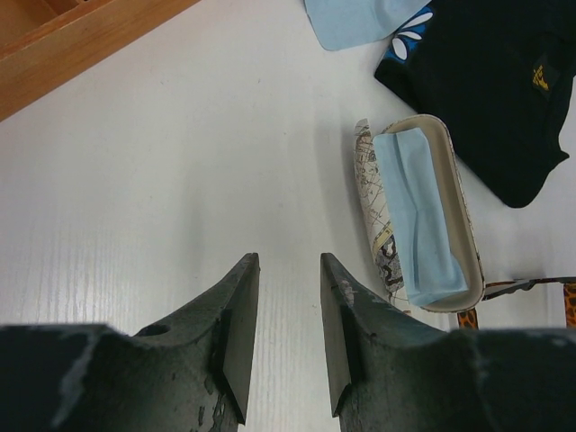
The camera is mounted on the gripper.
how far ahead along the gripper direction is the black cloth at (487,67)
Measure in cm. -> roughly 24.9 cm
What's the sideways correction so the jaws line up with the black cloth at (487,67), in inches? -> right: 7.7 in
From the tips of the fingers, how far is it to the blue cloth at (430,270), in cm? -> roughly 16.8 cm
